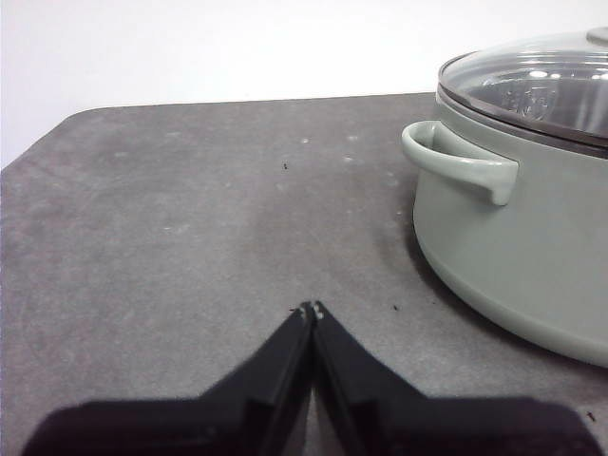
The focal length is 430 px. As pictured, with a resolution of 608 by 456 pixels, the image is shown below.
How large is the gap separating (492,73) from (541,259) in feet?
0.57

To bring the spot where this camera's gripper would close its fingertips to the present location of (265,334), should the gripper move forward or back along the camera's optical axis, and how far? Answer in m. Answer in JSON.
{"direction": "forward", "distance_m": 0.153}

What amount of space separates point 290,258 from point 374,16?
51.5cm

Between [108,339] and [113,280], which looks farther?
[113,280]

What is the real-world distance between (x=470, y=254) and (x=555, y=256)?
0.05 meters

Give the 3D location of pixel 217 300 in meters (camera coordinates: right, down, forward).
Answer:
(-0.069, 0.053, 0.315)

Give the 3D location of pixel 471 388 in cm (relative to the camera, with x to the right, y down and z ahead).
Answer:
(9.2, 9.1, 24.7)

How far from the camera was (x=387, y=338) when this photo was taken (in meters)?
0.28

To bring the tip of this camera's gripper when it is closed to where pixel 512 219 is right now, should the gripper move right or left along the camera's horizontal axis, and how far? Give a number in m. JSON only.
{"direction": "right", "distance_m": 0.108}

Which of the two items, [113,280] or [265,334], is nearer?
[265,334]

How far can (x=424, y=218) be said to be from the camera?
0.31 metres

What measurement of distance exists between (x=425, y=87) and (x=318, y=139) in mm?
301

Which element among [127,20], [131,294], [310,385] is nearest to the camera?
[310,385]

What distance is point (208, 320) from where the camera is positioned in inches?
11.72

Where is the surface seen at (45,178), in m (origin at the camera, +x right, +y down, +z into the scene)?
(-0.309, -0.059, 0.504)

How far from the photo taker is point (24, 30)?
2.133ft

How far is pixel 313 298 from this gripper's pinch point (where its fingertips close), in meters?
0.18

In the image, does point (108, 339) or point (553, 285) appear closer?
point (553, 285)

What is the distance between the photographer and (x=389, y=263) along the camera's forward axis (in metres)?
0.35

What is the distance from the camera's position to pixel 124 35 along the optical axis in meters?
0.67

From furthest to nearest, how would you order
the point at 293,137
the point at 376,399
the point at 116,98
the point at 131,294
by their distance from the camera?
the point at 116,98 > the point at 293,137 > the point at 131,294 > the point at 376,399

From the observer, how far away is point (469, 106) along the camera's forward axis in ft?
0.80

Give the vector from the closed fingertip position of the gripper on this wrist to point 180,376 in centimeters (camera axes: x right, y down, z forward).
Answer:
(-7.8, 6.2, 12.6)

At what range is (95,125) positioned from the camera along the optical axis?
0.67 meters

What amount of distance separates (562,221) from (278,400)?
18.8 centimetres

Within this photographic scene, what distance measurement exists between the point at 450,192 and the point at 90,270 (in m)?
0.28

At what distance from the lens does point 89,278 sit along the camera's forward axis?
340 mm
